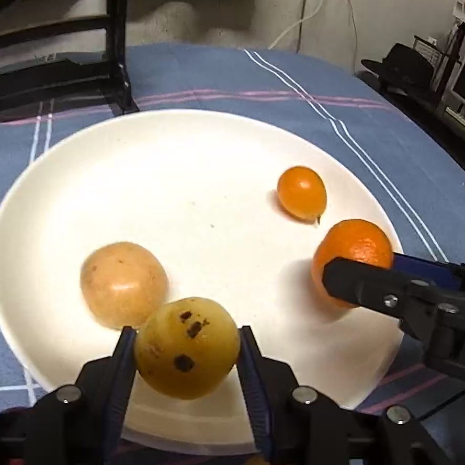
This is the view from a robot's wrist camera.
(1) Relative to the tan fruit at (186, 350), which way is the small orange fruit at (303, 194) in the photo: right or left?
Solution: Right
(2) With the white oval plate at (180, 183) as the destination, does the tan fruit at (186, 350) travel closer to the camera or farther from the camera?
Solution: Farther
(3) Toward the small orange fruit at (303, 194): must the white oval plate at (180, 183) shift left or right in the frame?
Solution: Right
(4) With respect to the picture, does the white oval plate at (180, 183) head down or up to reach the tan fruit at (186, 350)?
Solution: Down
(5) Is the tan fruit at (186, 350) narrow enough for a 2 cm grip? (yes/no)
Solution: No
